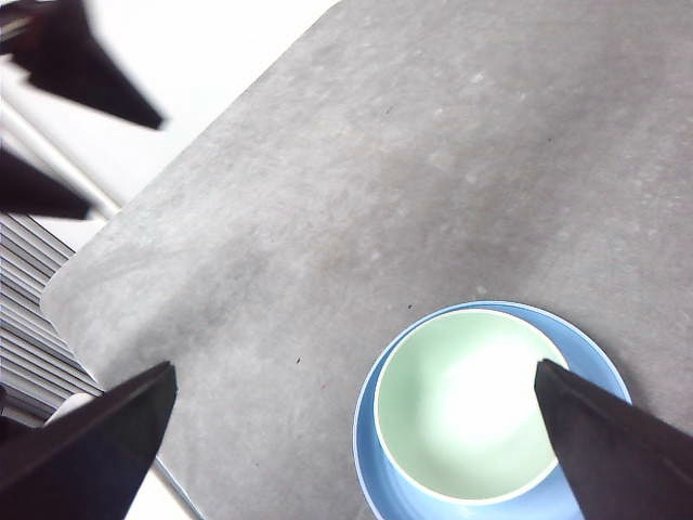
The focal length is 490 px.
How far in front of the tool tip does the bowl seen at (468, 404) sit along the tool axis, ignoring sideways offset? Around 0.213 m forward.
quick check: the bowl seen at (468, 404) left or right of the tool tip I'm going with right.
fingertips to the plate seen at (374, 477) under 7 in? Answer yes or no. no
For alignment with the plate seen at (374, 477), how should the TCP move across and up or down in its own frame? The gripper should go 0.014 m right and 0.213 m down.
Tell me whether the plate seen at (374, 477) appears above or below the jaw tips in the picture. In the picture, the plate seen at (374, 477) is below the jaw tips.
